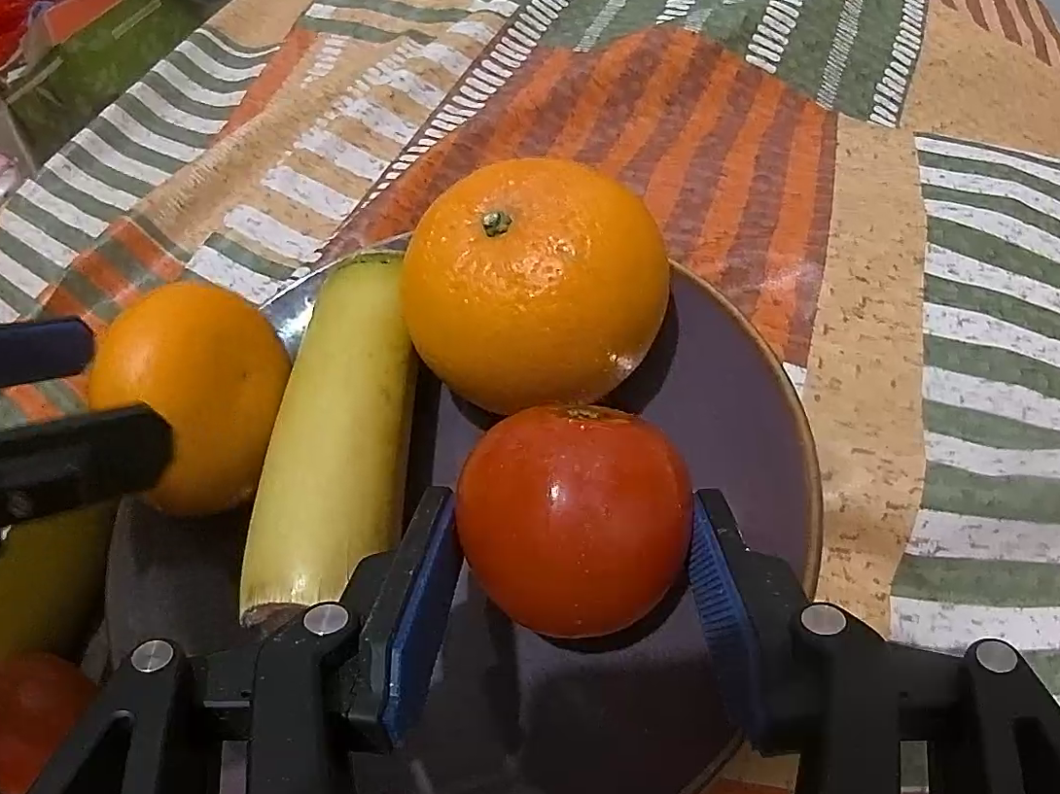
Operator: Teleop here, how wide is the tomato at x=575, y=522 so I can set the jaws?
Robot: I'd estimate 1.7 inches.
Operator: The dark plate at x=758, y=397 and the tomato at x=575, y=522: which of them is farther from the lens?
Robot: My answer is the dark plate.
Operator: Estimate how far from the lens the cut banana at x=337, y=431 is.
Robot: It's 5.1 inches away.
